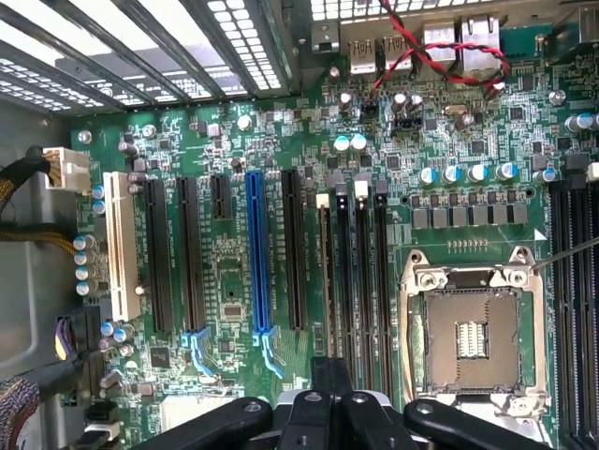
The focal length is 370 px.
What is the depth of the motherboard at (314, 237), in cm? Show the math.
Physical size ≈ 27.6 cm
Endpoints: (93, 238), (583, 237)
Size in the image = √((583 - 93)² + (238 - 237)²) = 490 px
Depth = focal length × physical size / size in the image = 370 × 27.6 / 490 = 20.8 cm
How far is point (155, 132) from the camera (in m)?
0.221
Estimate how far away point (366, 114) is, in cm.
19.6
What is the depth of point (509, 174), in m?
0.192
